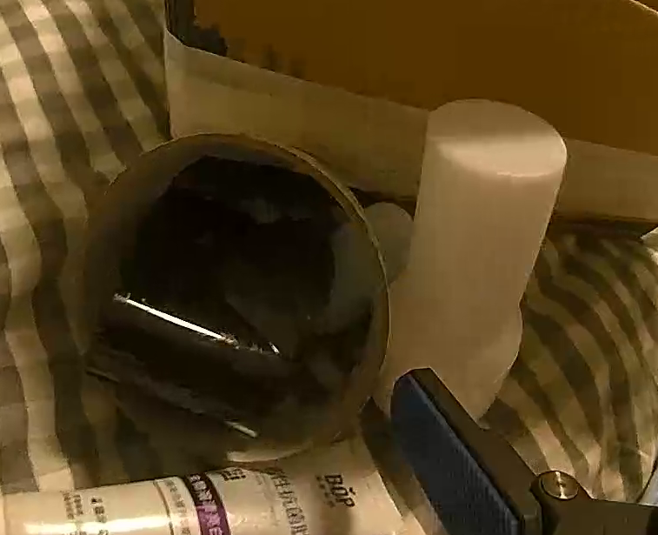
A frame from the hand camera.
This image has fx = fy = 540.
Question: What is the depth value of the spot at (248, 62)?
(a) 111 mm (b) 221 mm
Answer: (a) 111 mm

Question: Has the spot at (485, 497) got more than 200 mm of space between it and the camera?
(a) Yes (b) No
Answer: (b) No

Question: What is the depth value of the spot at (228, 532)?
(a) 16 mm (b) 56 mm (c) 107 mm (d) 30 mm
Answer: (c) 107 mm

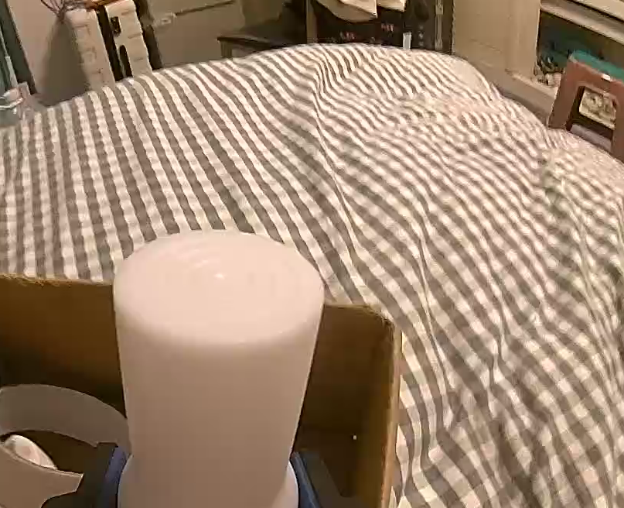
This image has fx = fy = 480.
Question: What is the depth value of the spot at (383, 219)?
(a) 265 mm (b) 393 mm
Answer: (b) 393 mm

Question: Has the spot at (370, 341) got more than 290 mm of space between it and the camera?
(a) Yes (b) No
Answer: (b) No

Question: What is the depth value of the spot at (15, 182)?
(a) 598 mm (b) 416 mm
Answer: (b) 416 mm

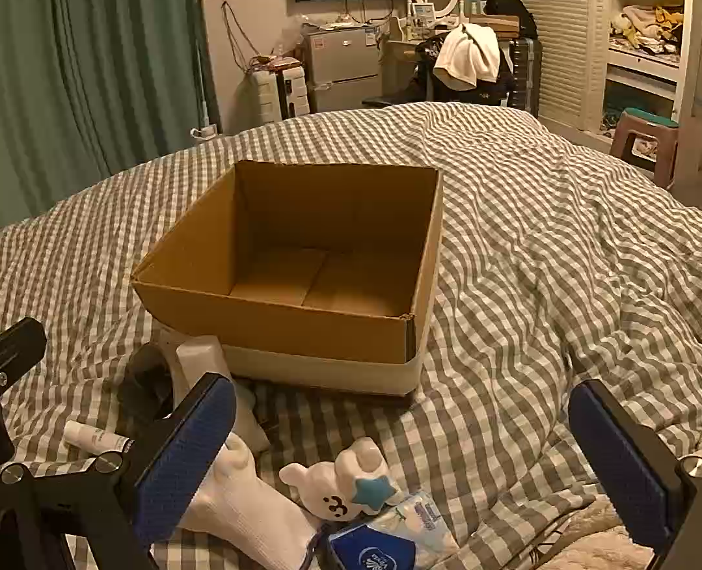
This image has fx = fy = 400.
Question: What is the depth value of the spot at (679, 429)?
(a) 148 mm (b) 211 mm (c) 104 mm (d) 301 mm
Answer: (b) 211 mm

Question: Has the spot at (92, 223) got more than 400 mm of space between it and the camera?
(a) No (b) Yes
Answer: (b) Yes

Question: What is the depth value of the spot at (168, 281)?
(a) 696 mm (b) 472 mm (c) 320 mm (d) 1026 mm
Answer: (c) 320 mm

